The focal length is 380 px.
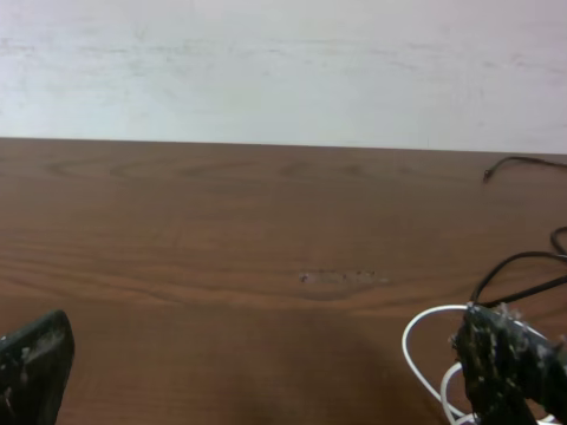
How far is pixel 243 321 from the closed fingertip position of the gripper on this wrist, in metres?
0.224

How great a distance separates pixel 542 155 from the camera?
62.0cm

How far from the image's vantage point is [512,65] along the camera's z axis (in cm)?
55.9

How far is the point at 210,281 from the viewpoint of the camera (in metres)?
0.347

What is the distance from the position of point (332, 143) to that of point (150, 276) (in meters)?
0.378

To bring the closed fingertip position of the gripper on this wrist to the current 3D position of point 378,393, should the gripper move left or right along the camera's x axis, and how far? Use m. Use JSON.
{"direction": "right", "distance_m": 0.071}

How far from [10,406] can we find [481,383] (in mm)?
97

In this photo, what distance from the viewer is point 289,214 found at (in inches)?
17.63

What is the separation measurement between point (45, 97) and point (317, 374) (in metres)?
0.579

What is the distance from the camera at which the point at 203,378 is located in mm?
265

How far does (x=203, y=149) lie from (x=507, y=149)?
1.571ft

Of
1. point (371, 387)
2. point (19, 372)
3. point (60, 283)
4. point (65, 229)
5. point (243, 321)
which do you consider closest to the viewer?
point (19, 372)

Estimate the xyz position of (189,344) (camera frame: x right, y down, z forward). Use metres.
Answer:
(-0.072, 0.101, 0.289)

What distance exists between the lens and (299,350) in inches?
11.43

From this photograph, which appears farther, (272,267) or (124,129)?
(124,129)

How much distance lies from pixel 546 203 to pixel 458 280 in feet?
0.725

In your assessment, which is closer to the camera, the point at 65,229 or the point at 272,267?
the point at 272,267

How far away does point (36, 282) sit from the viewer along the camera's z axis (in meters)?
0.334

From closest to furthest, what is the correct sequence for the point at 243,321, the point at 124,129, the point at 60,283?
the point at 243,321 → the point at 60,283 → the point at 124,129

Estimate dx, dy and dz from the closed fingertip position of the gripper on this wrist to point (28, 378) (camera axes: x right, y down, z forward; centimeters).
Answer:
(-4.7, 0.1, -1.8)

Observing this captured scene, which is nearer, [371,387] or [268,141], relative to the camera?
[371,387]

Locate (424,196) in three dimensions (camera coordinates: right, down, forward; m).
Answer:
(0.177, -0.020, 0.496)

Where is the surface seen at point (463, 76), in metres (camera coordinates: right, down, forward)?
(0.258, -0.197, 0.567)

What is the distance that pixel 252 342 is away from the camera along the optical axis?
293 millimetres

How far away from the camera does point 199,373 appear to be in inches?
10.55

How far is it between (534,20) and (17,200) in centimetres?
70.9

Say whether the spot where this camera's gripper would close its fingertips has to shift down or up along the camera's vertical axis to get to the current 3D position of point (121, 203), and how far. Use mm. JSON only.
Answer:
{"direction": "up", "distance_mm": 45}
